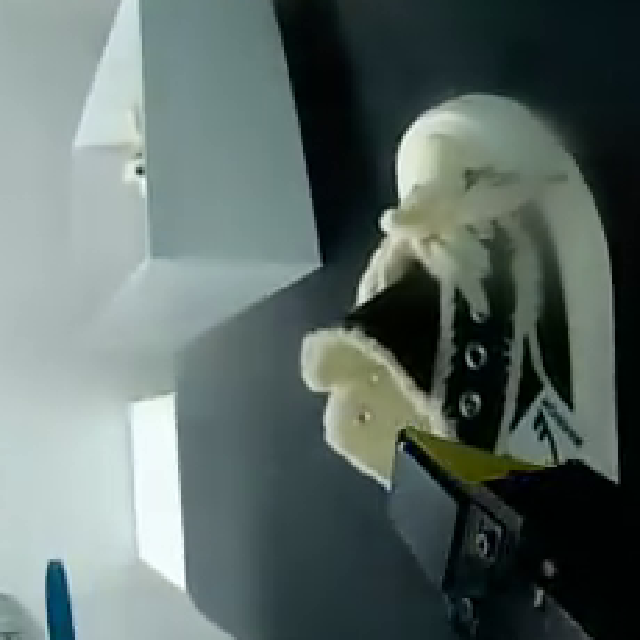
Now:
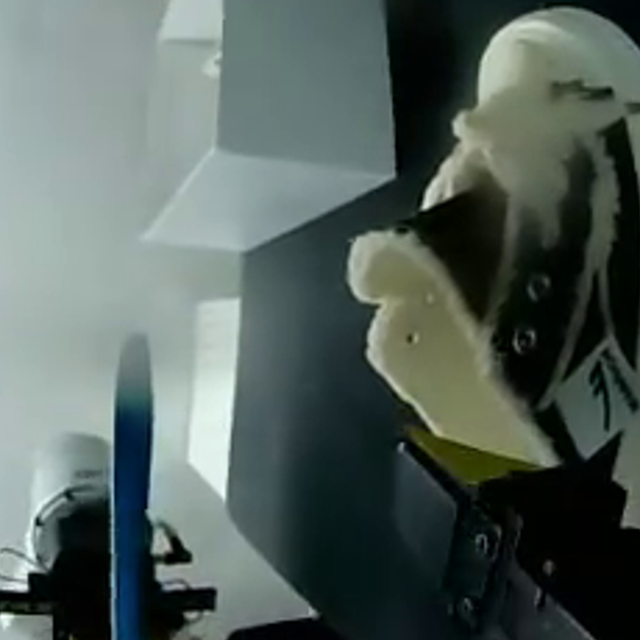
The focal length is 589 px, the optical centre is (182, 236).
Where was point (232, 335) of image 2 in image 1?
[170, 430]
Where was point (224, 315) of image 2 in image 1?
[159, 413]
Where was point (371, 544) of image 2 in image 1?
[346, 608]
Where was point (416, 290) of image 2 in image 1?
[362, 375]
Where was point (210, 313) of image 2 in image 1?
[144, 413]
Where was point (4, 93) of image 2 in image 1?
out of view
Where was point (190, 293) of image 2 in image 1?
[123, 397]
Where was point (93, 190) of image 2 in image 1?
[15, 299]
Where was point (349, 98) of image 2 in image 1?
[270, 196]
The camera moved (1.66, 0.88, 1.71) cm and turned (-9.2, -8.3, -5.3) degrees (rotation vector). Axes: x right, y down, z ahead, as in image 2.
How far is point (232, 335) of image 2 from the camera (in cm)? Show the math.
Match in image 1: (170, 430)
Lens distortion: too large to triangulate
Depth by eye ≈ 127.4 cm
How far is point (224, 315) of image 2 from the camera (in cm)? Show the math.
Match in image 1: (159, 413)
Lens distortion: too large to triangulate
Depth by eye ≈ 136.8 cm
